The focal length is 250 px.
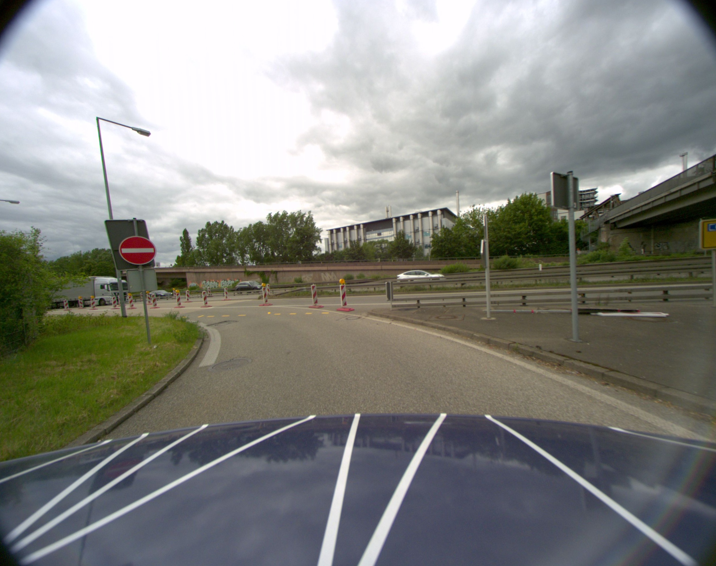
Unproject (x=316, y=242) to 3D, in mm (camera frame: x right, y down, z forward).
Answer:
(-10019, -9591, 60812)

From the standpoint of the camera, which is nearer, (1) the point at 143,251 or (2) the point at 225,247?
(1) the point at 143,251

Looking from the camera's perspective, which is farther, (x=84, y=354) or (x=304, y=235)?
(x=304, y=235)

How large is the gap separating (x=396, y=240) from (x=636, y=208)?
1311 inches

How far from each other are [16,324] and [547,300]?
17363 millimetres

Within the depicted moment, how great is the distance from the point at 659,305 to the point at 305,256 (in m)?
55.6

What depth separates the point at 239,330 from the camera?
10200mm

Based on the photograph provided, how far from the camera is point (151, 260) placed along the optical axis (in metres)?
6.89

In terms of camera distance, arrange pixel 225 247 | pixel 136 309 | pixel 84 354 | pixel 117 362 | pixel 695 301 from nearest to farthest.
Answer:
pixel 117 362 → pixel 84 354 → pixel 695 301 → pixel 136 309 → pixel 225 247

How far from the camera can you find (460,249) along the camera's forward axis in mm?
46118

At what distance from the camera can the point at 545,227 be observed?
145 feet

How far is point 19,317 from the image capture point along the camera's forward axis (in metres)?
5.30

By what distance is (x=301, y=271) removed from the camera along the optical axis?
4822 cm

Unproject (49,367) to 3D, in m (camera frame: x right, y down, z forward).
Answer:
(-6.25, 1.70, 5.13)

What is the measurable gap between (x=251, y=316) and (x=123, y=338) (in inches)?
234

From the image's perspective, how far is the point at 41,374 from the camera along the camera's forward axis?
475 centimetres

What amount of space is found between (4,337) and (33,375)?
2139 millimetres

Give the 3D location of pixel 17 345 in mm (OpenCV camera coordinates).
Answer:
(-8103, 1482, 6018)

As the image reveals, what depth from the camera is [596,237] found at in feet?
141

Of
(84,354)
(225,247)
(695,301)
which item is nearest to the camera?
(84,354)

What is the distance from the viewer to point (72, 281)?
988 cm

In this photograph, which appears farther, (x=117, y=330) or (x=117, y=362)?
(x=117, y=330)

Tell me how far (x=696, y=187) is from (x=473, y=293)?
73.3 ft
